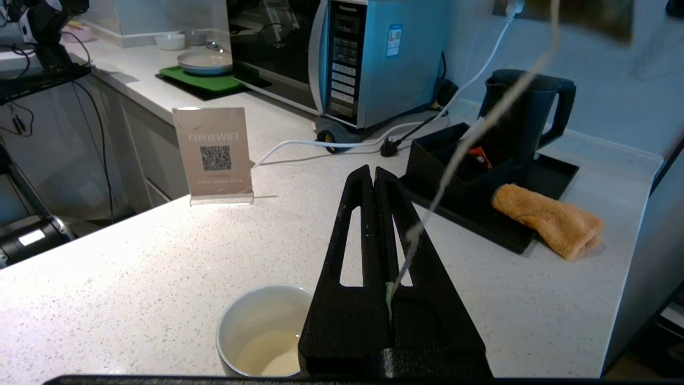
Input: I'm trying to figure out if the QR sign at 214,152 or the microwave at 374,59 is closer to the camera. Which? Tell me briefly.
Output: The QR sign, it seems.
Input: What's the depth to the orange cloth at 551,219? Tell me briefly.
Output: 0.525 m from the camera.
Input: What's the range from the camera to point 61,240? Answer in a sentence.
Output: I'd estimate 1.038 m.
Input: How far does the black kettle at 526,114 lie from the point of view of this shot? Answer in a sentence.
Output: The black kettle at 526,114 sits about 0.614 m away.
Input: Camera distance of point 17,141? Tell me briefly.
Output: Close to 1.314 m.
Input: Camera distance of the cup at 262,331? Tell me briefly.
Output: Depth: 0.292 m.
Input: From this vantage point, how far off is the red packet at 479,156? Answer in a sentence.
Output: The camera is 0.658 m from the red packet at 479,156.
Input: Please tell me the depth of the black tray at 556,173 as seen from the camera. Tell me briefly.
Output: 0.722 m or so.
